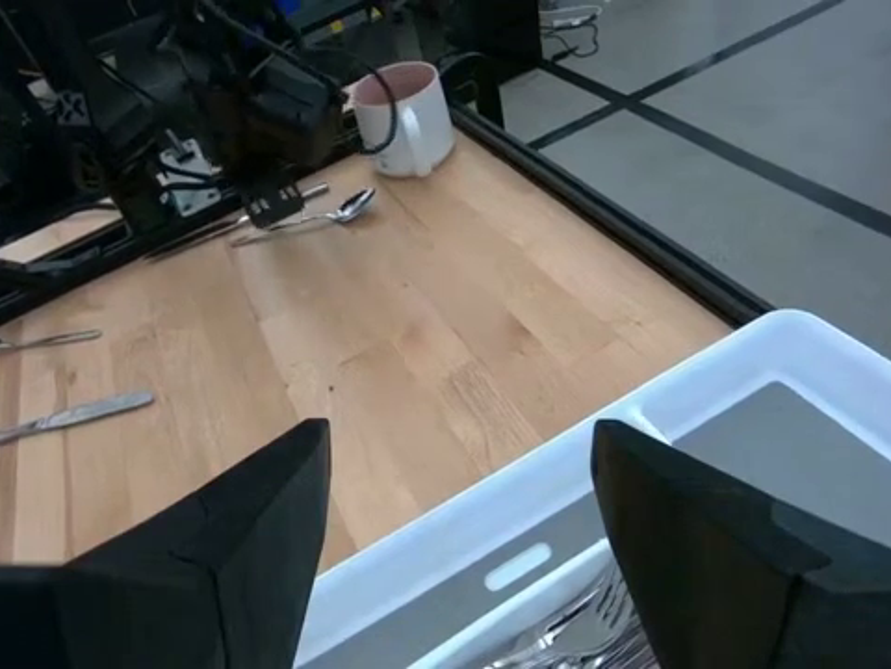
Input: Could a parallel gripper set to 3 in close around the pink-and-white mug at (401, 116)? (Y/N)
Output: N
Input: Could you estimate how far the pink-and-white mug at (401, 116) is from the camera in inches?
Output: 23.5 in
